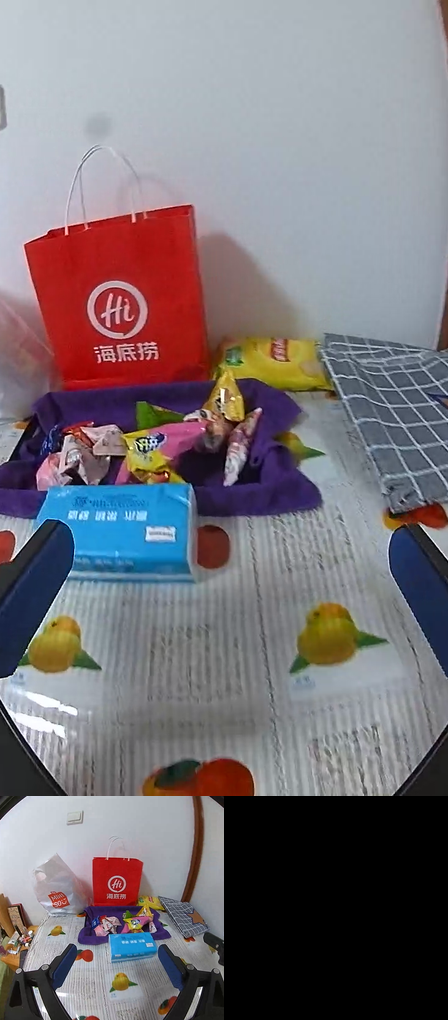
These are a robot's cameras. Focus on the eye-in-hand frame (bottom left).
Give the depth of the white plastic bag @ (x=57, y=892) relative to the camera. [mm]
Roughly 422 mm.
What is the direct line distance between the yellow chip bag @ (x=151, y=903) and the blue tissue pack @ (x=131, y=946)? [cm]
Around 36.7 cm.
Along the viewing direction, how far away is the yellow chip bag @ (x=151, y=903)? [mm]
Depth: 597 mm.
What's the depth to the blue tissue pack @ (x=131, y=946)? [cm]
I'd say 31.1 cm.
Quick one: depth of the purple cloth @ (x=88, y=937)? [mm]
Depth: 367 mm.
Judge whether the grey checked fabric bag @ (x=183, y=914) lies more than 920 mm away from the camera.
No.
